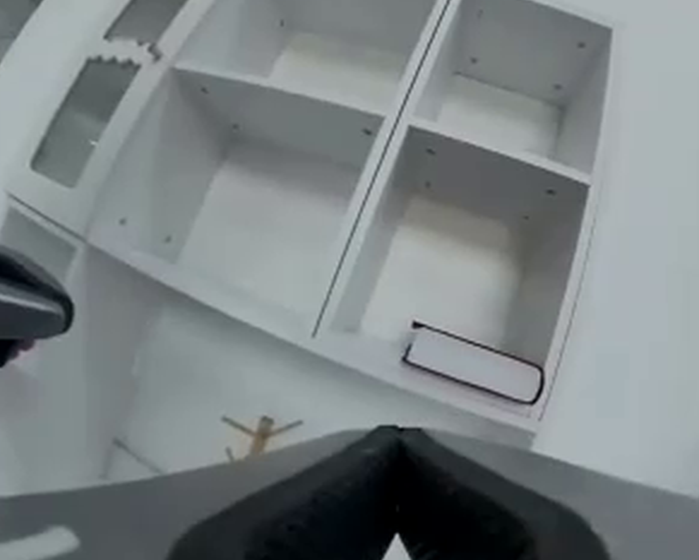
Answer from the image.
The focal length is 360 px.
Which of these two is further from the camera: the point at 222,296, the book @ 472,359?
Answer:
Farther: the point at 222,296
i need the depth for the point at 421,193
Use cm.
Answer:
It's 65.8 centimetres away.
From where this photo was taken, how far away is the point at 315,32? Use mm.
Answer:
749 millimetres, roughly.
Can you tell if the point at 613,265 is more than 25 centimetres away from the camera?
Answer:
yes
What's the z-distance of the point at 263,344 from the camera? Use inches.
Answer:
It's roughly 27.3 inches from the lens.
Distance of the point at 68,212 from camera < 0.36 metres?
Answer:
no
